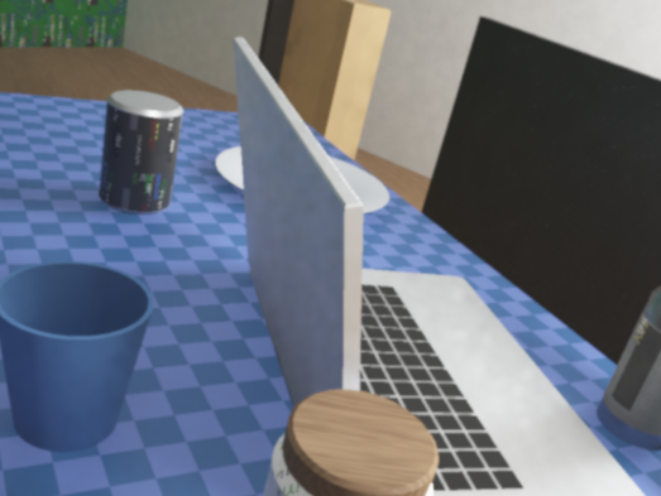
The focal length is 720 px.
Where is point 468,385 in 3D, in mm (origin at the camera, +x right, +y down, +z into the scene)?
(108, 108, 563)

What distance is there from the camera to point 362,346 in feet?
1.899

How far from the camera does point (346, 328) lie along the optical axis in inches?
12.80

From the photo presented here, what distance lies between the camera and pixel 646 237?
101.3 centimetres

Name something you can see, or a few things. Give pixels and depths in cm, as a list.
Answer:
- laptop [416,352]: 59.1 cm
- cup [68,371]: 38.7 cm

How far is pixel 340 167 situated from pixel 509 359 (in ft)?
1.470

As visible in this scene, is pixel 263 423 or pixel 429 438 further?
pixel 263 423

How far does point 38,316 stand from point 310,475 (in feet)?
0.808

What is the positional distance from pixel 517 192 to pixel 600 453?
2.495 ft

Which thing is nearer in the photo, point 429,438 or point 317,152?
point 429,438

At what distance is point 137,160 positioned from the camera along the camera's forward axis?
71.0cm

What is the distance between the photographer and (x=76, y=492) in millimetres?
397

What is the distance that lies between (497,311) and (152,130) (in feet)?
1.259

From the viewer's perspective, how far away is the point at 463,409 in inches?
20.87

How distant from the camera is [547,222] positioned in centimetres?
117.1

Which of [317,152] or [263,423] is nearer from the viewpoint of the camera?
[317,152]

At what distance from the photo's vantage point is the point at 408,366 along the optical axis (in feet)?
1.866

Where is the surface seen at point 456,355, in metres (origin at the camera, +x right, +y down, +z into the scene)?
(0.106, 0.090, 0.601)
